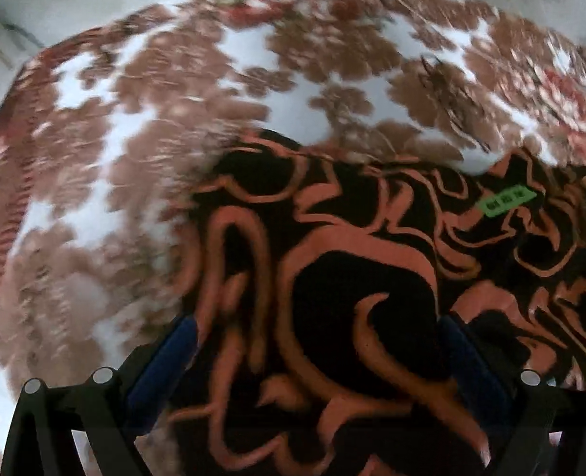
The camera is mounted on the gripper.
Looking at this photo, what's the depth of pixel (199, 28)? about 394 mm
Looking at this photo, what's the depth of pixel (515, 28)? about 385 mm
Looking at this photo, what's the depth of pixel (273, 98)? about 337 mm
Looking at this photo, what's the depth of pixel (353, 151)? about 293 mm
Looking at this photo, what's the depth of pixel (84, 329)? about 210 mm
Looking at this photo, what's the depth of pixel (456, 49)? about 395 mm
